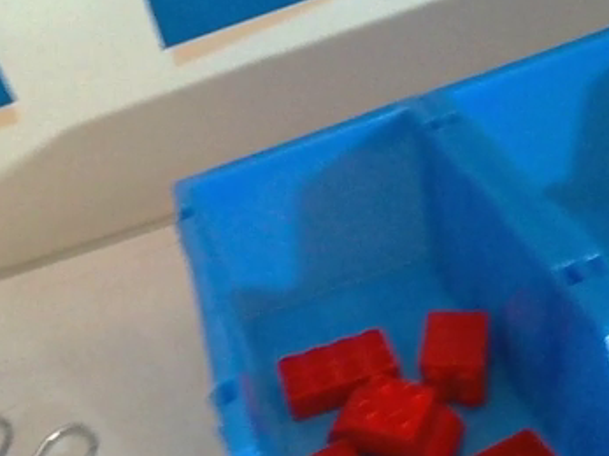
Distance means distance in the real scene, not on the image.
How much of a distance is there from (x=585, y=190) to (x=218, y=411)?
30.2cm

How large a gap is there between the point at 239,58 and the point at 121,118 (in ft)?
0.346

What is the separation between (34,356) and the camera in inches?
18.88

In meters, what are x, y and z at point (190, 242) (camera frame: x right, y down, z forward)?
(-0.059, 0.008, 0.355)

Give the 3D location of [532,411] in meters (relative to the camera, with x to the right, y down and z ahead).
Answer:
(0.113, 0.091, 0.350)

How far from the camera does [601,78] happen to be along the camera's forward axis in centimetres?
42.2

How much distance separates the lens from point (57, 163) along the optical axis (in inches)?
22.21

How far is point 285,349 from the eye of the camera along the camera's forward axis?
0.425 meters

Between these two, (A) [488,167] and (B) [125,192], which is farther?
(B) [125,192]

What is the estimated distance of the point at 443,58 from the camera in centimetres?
58.6

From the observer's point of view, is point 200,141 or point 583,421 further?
point 200,141

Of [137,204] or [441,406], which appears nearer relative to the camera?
[441,406]

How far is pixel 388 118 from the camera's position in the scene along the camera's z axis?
1.314 feet

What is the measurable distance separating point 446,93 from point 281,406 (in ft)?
0.651

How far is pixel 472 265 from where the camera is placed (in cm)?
37.4

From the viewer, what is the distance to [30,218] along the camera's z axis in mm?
586

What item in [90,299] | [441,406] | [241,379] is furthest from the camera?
[90,299]

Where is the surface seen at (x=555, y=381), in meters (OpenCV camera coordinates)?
(0.108, 0.067, 0.308)

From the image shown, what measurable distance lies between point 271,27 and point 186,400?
0.292 meters

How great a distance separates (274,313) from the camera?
448mm

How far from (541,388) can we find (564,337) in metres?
0.051

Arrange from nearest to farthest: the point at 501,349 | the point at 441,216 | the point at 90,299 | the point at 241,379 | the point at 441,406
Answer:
the point at 241,379
the point at 441,406
the point at 501,349
the point at 441,216
the point at 90,299

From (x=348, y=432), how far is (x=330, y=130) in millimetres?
168
